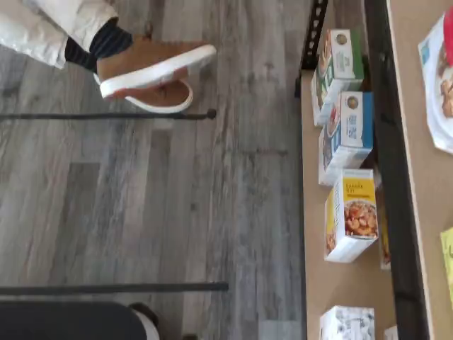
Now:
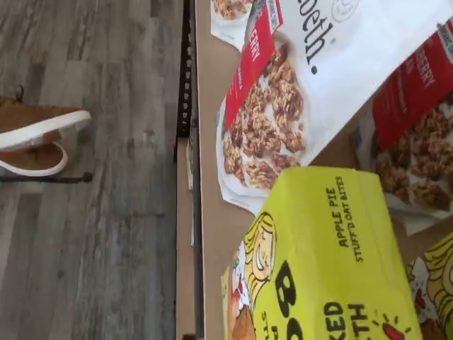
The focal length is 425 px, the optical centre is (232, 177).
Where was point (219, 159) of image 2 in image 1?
[432, 100]
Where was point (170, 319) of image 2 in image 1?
[297, 255]
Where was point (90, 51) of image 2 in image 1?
out of view
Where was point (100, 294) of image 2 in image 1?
[230, 227]
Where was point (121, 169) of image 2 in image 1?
[243, 105]
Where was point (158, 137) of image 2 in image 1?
[278, 69]
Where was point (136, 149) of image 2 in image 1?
[256, 84]
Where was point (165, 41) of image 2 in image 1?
out of view
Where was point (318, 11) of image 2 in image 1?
out of view
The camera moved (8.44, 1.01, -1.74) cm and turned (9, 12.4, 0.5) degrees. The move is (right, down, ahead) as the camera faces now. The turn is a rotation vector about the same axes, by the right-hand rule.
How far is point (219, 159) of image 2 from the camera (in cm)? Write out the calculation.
In image 1: (432, 100)
Lens distortion: small
Corrected for the turn = (432, 100) rotated by (-9, -12.4, -0.5) degrees = (326, 170)
Shift in x = 326 − 219 = 107 px
Pixels from centre = 326 − 232 = 94 px
Depth = (focal length × move right − pixels from centre × move ahead) ÷ shift = (425 × 8.44 − 94 × (-1.74)) ÷ 107 = (3587 − (-163.56)) ÷ 107 = 3750.56 ÷ 107 = 35.1 cm
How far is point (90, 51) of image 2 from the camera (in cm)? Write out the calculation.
In image 1: out of view, so can't triangulate
Depth by eye ≈ 145.7 cm
